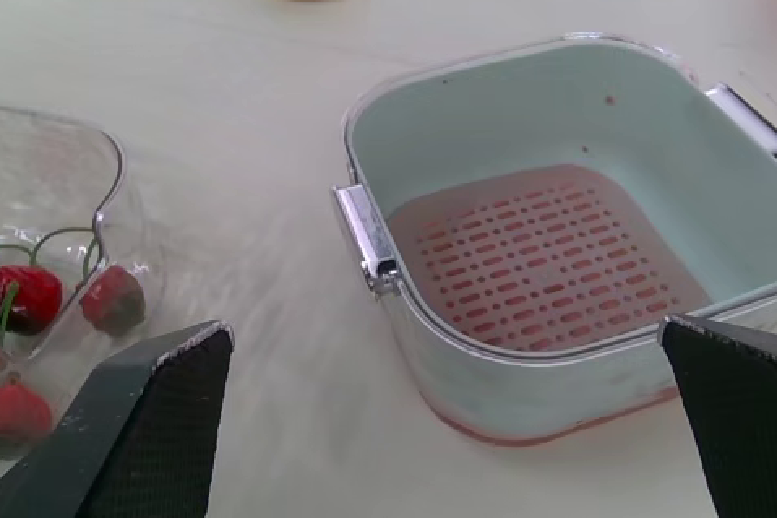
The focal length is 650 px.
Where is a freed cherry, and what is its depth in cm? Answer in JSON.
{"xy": [39, 296], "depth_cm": 28.1}
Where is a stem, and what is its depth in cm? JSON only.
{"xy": [60, 231], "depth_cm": 32.1}
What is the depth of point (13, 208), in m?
0.332
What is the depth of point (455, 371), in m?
0.196
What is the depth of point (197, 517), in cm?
8.0
